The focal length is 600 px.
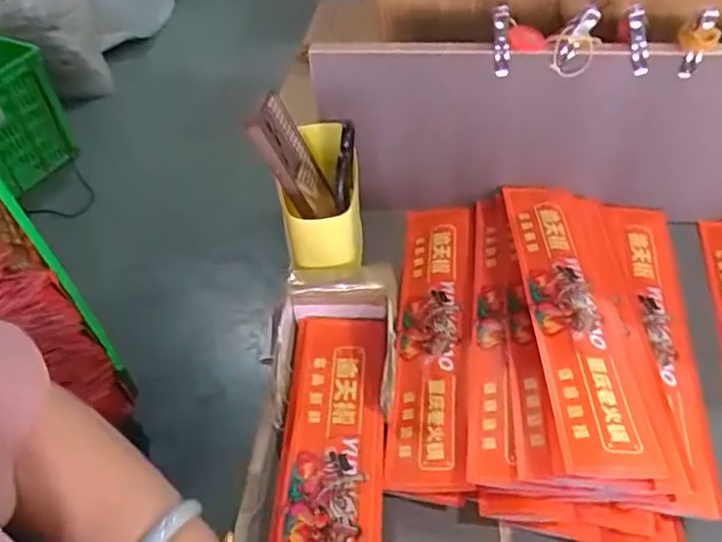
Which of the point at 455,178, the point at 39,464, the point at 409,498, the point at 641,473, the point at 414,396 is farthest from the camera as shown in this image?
the point at 455,178

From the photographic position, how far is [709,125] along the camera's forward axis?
0.583m

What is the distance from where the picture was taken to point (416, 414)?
0.506 metres

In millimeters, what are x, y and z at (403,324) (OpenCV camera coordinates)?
(42, 53, 591)

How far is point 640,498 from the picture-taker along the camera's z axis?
0.426m

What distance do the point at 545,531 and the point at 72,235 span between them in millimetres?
1661

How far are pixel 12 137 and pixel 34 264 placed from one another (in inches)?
41.41

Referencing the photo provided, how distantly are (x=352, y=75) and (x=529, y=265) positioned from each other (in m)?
0.250

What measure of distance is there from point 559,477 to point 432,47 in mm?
400

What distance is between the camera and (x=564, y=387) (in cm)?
46.2

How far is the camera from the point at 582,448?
42.1cm

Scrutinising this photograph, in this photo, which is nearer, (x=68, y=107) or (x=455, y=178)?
(x=455, y=178)

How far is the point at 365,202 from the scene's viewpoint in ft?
2.386

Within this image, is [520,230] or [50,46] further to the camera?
[50,46]

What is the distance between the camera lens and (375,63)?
567 millimetres

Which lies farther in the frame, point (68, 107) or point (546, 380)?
point (68, 107)

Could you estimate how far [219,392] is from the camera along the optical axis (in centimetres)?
124.2

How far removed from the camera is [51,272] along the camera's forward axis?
103.4 cm

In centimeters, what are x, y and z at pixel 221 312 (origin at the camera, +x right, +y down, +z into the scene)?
(-35.9, 10.7, 153.6)

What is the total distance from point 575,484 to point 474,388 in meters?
0.111

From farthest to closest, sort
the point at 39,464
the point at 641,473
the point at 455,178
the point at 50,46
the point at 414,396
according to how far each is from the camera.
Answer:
1. the point at 50,46
2. the point at 455,178
3. the point at 414,396
4. the point at 641,473
5. the point at 39,464

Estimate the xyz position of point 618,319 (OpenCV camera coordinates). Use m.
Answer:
(0.227, 0.043, 0.526)

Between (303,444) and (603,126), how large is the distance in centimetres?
42.2
